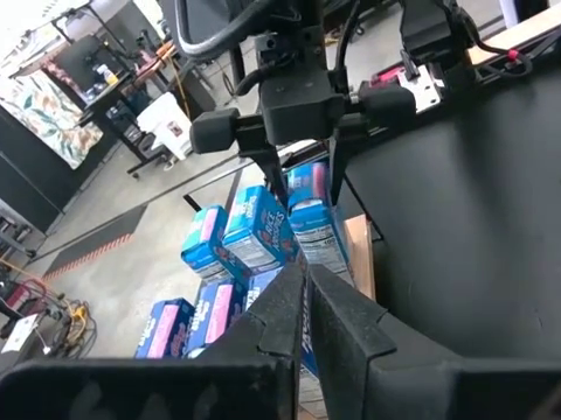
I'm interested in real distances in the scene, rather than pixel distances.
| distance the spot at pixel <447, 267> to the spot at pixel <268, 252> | 20cm |
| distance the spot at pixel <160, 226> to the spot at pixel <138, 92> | 189cm |
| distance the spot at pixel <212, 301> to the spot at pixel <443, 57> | 50cm |
